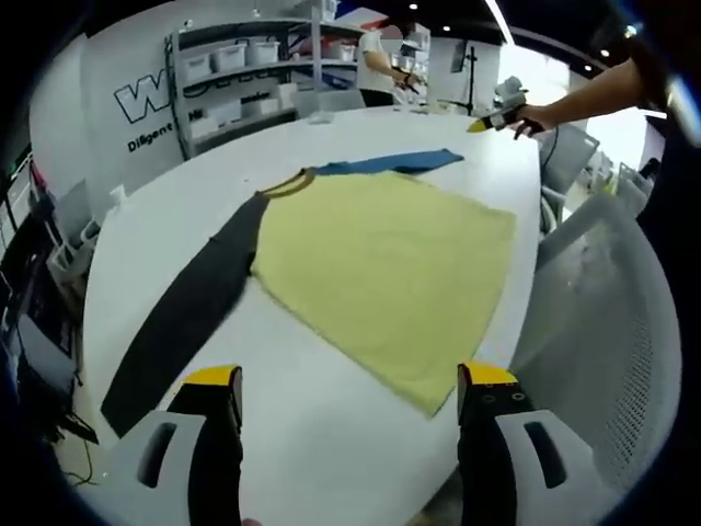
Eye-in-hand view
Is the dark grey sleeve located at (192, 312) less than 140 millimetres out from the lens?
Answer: No
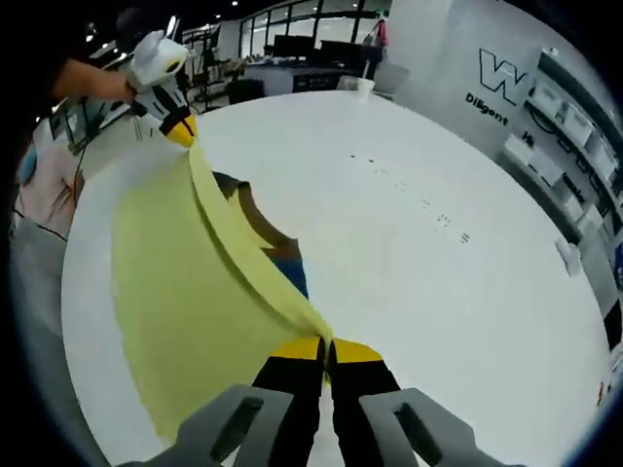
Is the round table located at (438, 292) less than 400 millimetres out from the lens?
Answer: Yes
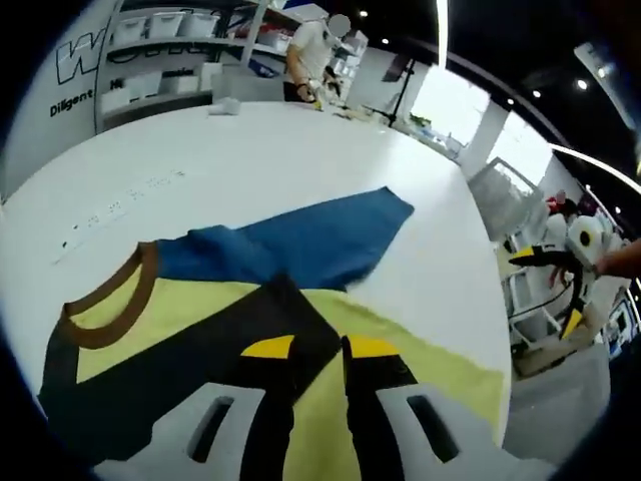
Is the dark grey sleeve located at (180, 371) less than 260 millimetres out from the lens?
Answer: Yes
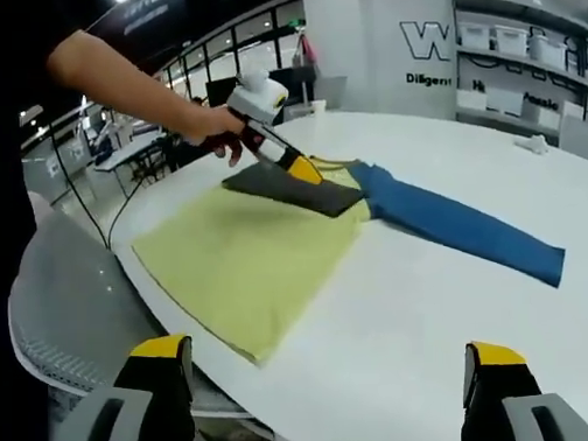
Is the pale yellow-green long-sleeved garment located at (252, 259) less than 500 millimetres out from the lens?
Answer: Yes
